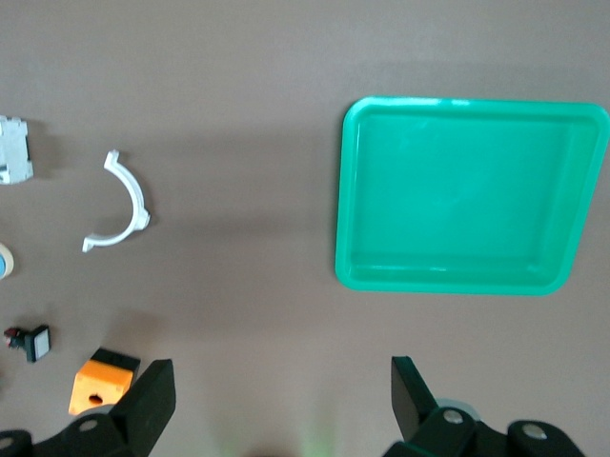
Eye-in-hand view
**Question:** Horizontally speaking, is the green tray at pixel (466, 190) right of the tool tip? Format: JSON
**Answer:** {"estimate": true}

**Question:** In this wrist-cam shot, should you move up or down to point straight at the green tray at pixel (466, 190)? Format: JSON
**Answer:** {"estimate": "up"}

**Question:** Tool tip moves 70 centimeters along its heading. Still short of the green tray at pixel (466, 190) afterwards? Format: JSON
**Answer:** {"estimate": false}

